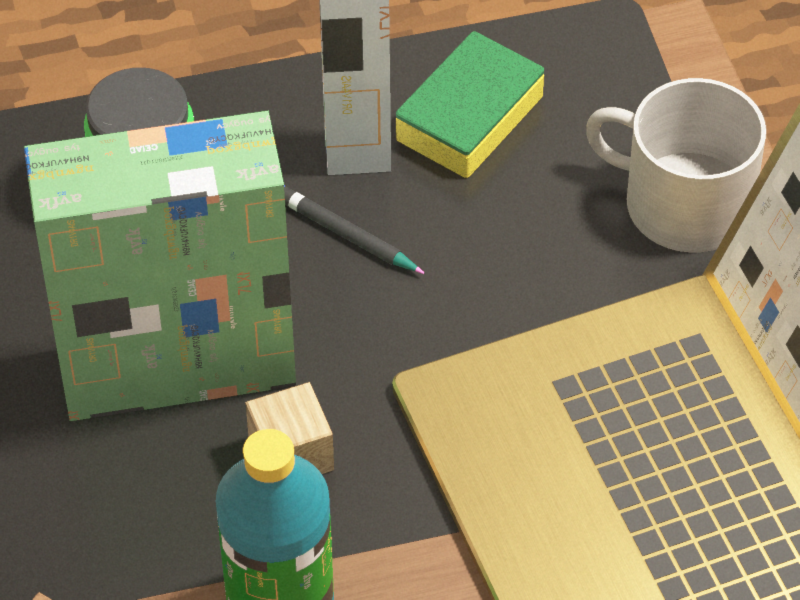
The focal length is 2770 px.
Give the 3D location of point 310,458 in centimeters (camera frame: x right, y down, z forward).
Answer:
(-5.9, 10.5, 183.2)

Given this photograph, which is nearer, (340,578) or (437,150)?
(340,578)

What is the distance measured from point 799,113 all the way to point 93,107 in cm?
48.7

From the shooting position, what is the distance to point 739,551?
1.801 m

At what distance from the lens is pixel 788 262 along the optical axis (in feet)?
6.065

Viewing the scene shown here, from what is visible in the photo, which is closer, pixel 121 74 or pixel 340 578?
pixel 340 578

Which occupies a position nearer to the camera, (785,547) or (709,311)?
(785,547)

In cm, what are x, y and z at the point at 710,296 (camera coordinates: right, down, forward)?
(21.6, -0.2, 192.6)

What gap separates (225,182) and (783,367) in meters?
0.410

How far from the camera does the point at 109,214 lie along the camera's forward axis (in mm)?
1714

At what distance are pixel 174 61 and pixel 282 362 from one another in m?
1.302

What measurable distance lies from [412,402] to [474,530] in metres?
0.110

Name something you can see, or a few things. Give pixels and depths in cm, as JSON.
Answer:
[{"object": "marker", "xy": [347, 230], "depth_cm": 196.4}, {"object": "bottle", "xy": [274, 524], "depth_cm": 166.9}]

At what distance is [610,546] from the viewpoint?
5.918 ft

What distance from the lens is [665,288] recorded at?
6.333 feet

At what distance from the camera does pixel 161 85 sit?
1937 mm

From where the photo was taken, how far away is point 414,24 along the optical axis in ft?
10.352

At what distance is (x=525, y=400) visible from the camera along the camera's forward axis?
187.4 cm
